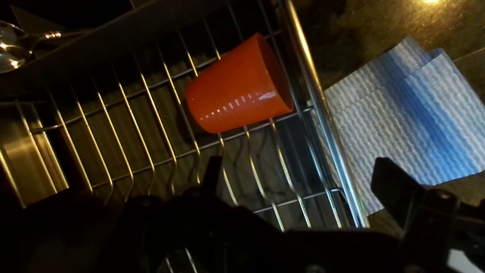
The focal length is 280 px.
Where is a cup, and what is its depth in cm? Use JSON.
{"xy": [238, 89], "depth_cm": 23.4}
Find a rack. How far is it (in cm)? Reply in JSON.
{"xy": [329, 121], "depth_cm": 23.5}
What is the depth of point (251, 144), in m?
0.314
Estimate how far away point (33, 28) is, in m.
0.226
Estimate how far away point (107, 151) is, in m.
0.341
